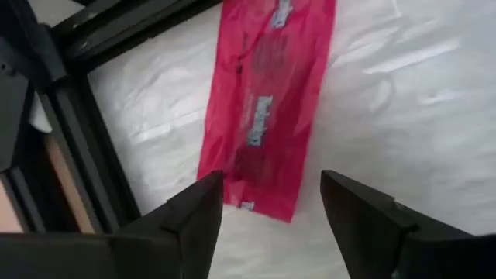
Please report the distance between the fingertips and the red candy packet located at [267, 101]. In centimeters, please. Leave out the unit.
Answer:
4.2
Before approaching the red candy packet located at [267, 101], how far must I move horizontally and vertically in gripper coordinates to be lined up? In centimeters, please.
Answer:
left by 0.1, then up by 3.2
